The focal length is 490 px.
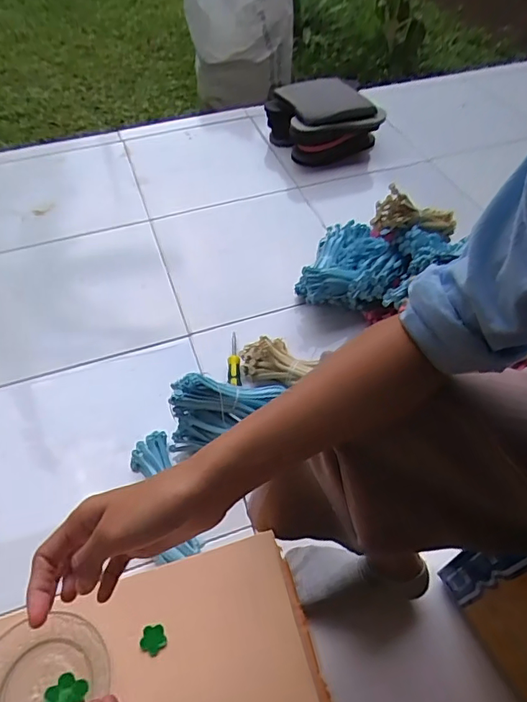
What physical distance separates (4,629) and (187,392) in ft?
1.289

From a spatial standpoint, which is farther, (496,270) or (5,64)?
(5,64)

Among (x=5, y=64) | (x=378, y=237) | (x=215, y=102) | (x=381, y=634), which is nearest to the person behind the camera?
(x=381, y=634)

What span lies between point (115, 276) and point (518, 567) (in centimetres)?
147.3

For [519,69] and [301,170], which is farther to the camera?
[519,69]

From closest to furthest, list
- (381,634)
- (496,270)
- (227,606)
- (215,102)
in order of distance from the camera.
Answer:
(496,270)
(227,606)
(381,634)
(215,102)

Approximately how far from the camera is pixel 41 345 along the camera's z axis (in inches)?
67.58

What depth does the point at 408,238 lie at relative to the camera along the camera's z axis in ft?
2.834

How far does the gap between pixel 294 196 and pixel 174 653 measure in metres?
1.085

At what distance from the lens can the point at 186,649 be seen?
444 millimetres

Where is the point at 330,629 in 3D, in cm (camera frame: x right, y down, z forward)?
(8.8, 36.8, 64.4)

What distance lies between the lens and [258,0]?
1.388 metres

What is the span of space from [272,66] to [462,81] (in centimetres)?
59.1

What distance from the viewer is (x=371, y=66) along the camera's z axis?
6.154ft

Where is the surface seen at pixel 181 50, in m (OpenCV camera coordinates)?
(-0.371, -1.366, 2.219)

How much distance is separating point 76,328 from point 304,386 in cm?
160.7

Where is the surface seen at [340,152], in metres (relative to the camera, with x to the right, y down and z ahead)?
(0.197, -0.510, 1.253)

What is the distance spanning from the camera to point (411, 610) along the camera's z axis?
658 mm

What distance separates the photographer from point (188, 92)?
6.168 feet

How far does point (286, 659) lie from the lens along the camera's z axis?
443 millimetres

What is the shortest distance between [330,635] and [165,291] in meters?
1.416

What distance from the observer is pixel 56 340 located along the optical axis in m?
1.764

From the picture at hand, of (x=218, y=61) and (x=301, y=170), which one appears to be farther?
(x=218, y=61)
